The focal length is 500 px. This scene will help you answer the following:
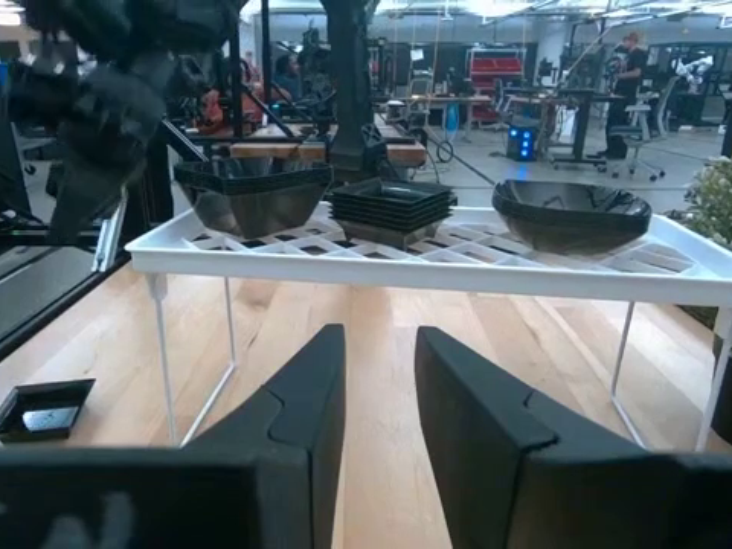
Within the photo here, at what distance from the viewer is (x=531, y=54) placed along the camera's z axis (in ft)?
12.460

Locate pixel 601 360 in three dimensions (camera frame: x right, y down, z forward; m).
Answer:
(0.220, 0.081, 0.475)

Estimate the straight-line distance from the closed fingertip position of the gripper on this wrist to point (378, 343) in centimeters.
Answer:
38.6

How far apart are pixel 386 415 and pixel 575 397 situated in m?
0.161

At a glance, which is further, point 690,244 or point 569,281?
point 690,244

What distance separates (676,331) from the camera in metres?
0.535

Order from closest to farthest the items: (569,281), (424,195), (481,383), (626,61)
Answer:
(481,383) → (569,281) → (424,195) → (626,61)

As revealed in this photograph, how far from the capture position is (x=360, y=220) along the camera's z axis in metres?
0.334

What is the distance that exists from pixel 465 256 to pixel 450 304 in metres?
0.297

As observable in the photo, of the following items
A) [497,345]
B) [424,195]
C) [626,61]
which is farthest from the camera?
[626,61]

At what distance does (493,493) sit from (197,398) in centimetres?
36.9

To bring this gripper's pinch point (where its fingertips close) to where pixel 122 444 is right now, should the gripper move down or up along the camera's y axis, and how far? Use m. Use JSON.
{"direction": "down", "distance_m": 0.102}

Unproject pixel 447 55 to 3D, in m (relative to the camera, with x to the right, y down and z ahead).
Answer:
(0.615, -1.664, 3.804)

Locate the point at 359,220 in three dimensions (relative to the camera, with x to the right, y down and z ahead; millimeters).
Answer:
(-5, -36, 335)

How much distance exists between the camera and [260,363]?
0.450 meters

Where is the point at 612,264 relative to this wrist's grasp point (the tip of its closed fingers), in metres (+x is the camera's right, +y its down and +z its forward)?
(0.135, -0.025, 0.179)

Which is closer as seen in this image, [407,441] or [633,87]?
[407,441]

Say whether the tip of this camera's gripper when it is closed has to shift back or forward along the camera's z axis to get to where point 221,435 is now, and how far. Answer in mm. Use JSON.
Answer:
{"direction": "back", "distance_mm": 50}

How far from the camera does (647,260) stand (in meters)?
0.303

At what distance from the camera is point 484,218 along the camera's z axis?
0.378 metres

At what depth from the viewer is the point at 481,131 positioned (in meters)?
3.955

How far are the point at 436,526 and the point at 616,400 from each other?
21.1cm

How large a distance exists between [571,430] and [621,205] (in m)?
0.288

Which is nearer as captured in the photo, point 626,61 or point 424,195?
point 424,195

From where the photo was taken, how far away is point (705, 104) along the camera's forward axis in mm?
3890

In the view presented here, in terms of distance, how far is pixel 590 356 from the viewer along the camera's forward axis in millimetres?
483

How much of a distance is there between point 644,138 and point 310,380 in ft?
15.024
